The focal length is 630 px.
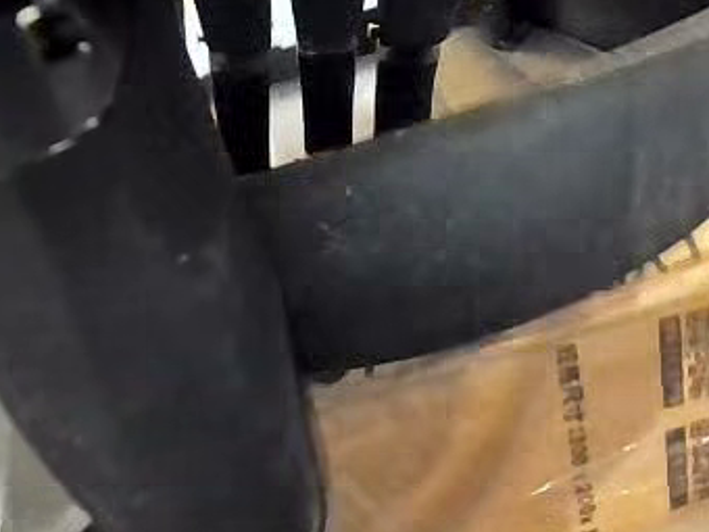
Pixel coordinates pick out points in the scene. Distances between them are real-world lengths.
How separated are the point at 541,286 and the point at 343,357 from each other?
1.17 inches

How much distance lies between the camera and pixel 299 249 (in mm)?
77

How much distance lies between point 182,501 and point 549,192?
0.061 metres

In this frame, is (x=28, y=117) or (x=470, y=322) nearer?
(x=28, y=117)

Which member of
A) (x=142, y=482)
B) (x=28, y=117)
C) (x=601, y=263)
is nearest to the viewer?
(x=28, y=117)

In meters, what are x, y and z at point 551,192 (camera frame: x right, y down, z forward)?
(0.026, -0.010, 0.088)

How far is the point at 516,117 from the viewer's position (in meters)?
0.080

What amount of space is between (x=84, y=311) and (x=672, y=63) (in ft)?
0.268

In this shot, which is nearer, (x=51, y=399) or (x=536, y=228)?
(x=51, y=399)

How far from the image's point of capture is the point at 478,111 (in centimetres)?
7.9

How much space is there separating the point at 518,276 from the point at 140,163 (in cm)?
5.5

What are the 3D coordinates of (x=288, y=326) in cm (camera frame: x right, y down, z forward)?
(-0.9, 0.7, 8.0)

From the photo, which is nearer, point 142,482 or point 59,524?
point 142,482

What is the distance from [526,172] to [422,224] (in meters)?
0.016

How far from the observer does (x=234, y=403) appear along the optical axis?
0.074 metres

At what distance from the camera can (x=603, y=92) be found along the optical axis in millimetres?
86

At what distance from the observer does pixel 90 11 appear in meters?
0.050

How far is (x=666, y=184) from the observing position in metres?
0.099

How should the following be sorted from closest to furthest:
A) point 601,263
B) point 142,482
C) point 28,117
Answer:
point 28,117 < point 142,482 < point 601,263

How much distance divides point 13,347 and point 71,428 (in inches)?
0.47

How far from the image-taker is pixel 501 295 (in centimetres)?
9.0

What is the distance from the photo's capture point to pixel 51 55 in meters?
0.049

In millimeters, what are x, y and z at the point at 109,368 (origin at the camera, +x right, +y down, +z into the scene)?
(-26, 11, 65)
